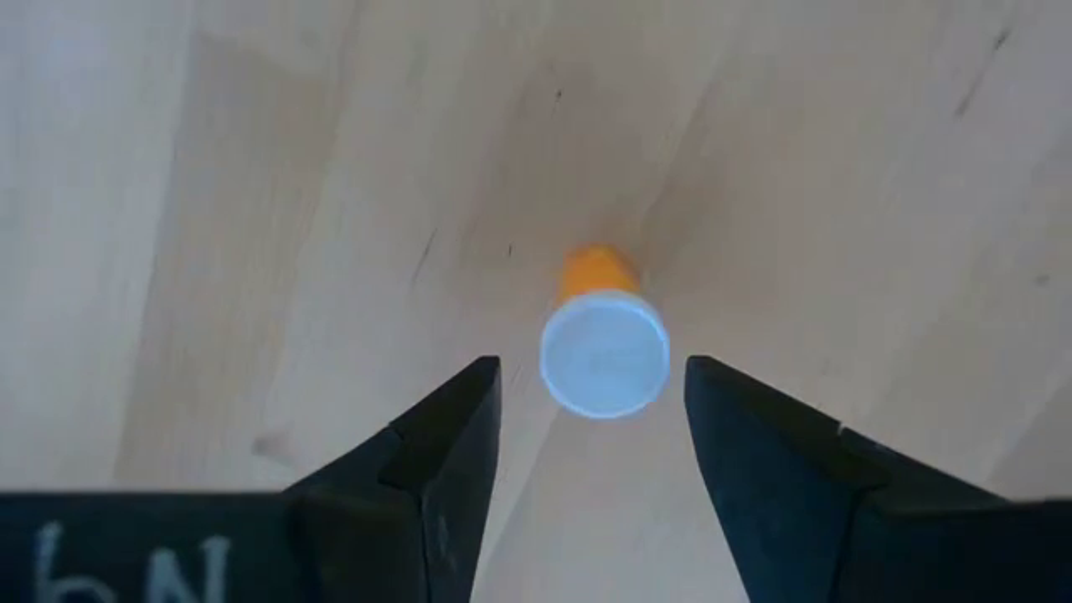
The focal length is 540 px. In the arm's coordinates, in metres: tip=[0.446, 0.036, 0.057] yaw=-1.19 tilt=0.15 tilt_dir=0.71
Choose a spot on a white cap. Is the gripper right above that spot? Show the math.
White cap: at (605, 345)
Where the gripper would land: (585, 387)
Gap right in the picture ≈ 0.003 m
Gap up in the picture ≈ 0.010 m
Picture right, in the arm's axes = (cos(yaw), sin(yaw)) = (cos(-1.19), sin(-1.19)) = (0.372, -0.928)
Picture up, in the arm's axes = (-sin(yaw), cos(yaw)) = (0.928, 0.372)
Move = gap right × picture right + gap up × picture up = 0.003 × (0.372, -0.928) + 0.010 × (0.928, 0.372) = (0.010, 0.001) m
Goal = tip + move = (0.446, 0.036) + (0.010, 0.001) = (0.456, 0.037) m
Distance to move = √(0.010² + 0.001²) = 0.010 m
Lined up (within 0.02 m)? 0.010 < 0.02, so yes
